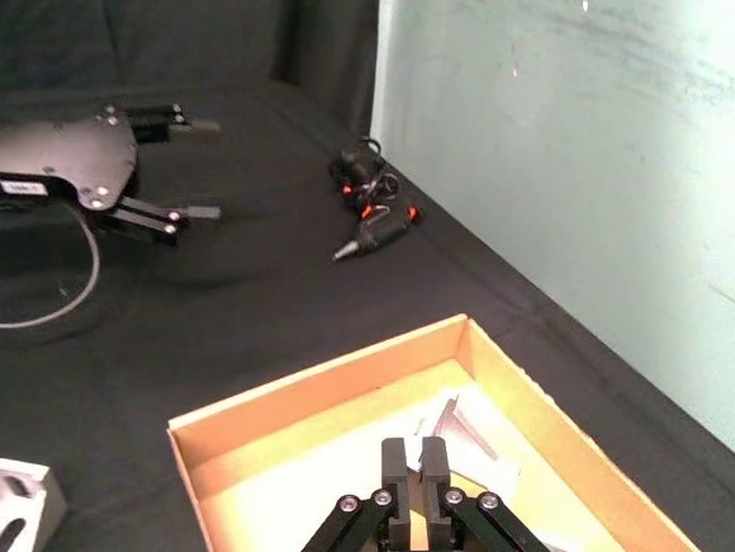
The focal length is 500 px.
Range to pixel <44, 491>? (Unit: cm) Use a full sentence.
Looking through the camera, pixel <44, 491> is about 23.0 cm away.

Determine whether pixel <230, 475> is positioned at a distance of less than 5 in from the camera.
No

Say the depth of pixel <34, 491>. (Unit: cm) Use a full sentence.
Measured from the camera, pixel <34, 491> is 23.6 cm away.

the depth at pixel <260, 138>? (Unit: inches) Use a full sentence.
Pixel <260, 138> sits 24.1 in from the camera.

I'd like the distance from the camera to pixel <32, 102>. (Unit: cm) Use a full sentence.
In this image, the depth of pixel <32, 102> is roughly 61.8 cm.

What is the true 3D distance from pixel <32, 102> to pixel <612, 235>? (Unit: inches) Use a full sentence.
The vector from pixel <32, 102> to pixel <612, 235> has a length of 30.2 in.

